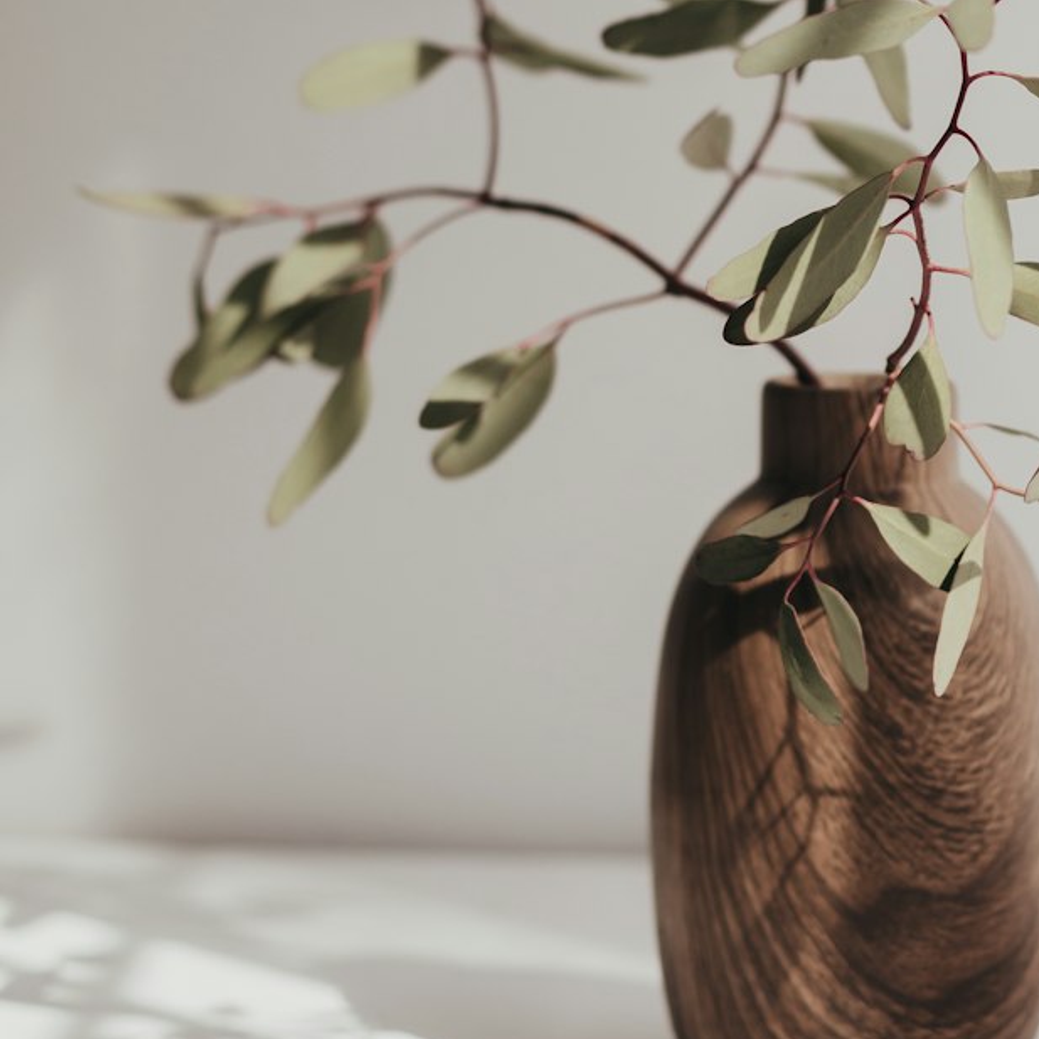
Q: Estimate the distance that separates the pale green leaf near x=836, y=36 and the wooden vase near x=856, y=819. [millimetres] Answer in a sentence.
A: The distance separating the pale green leaf near x=836, y=36 and the wooden vase near x=856, y=819 is roughly 236 millimeters.
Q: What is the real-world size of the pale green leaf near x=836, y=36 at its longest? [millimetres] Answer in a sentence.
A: Tip to tip, the pale green leaf near x=836, y=36 measures about 52 millimeters.
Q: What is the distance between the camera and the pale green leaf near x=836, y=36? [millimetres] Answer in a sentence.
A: The picture puts the pale green leaf near x=836, y=36 at a depth of 793 millimeters.
